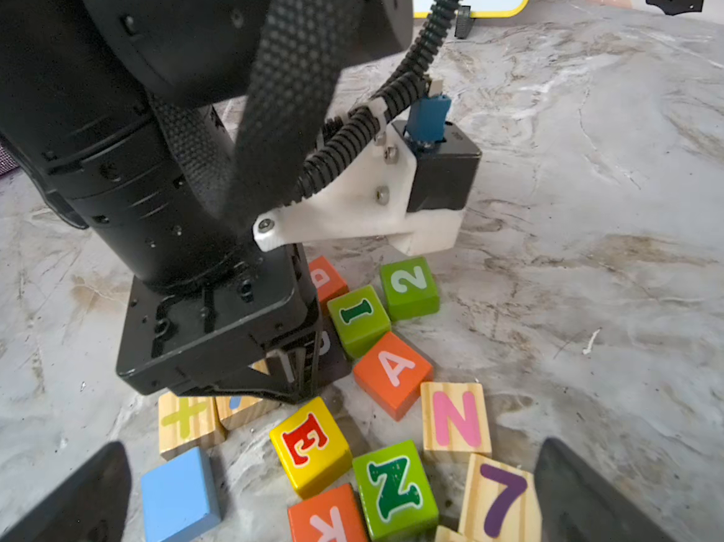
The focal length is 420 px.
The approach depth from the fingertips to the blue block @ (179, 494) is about 5 cm.
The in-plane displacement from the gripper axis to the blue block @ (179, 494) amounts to 7 cm to the left and 10 cm down.
